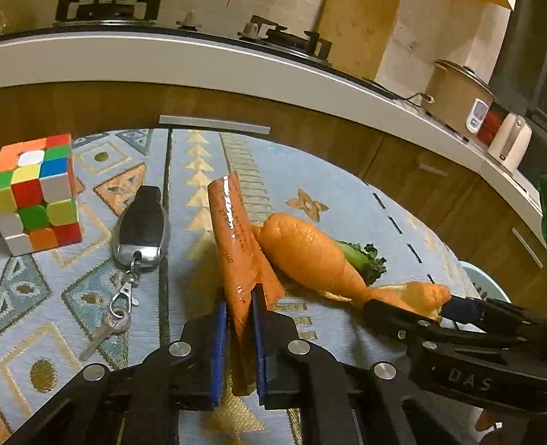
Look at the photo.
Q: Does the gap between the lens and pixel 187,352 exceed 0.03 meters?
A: yes
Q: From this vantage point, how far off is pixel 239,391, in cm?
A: I'd estimate 10.3 centimeters.
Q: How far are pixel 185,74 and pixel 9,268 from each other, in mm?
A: My estimate is 251 millimeters.
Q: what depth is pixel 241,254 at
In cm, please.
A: It's about 11.2 centimeters away.
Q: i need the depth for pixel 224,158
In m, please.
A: Maybe 0.277 meters.
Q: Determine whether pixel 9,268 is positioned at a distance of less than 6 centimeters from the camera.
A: no
